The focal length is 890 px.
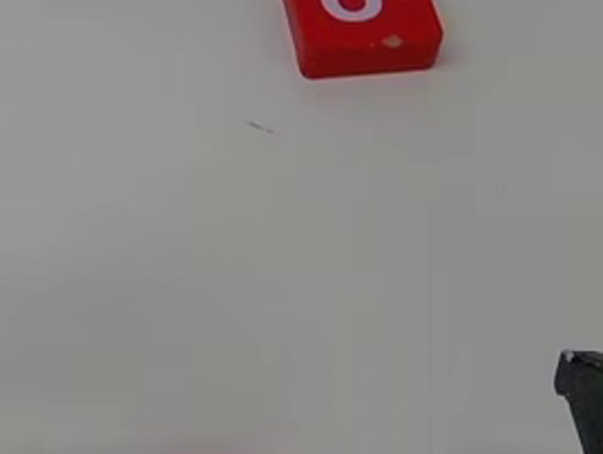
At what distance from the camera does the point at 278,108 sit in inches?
7.59

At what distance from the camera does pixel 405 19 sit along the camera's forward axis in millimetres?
199

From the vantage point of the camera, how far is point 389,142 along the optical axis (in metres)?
0.191

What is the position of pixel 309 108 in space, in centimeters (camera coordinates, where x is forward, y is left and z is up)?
(19.4, -0.1, 2.5)

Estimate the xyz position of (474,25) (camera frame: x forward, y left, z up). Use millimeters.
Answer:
(213, -39, 45)

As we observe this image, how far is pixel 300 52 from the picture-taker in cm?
19.7

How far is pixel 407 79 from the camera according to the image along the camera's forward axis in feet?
0.660

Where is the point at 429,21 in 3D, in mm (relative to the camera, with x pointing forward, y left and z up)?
(199, -27, 44)

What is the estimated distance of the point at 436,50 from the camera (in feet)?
0.653

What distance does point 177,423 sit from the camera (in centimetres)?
14.8

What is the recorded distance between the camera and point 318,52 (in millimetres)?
193

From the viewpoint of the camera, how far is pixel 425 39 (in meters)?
0.196
